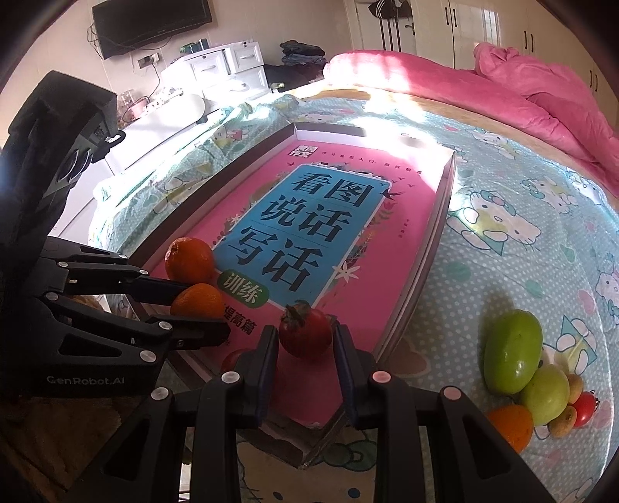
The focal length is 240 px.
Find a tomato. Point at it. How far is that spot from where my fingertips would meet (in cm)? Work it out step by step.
Where the fingertips would meet: at (308, 336), depth ≈ 12.9 cm
Tomato: at (305, 336), depth ≈ 11.9 cm
Forward = object depth − fingertip depth = 11.9 − 12.9 = -1.0 cm
Right of the fingertips ≈ -0.2 cm
Down from the fingertips ≈ -0.3 cm
Total distance = √(forward² + right² + down²) = √((-1.0)² + (-0.2)² + (-0.3)²) = 1.1 cm
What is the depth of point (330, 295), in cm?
15.5
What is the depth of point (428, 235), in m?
0.170
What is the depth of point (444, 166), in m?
0.207
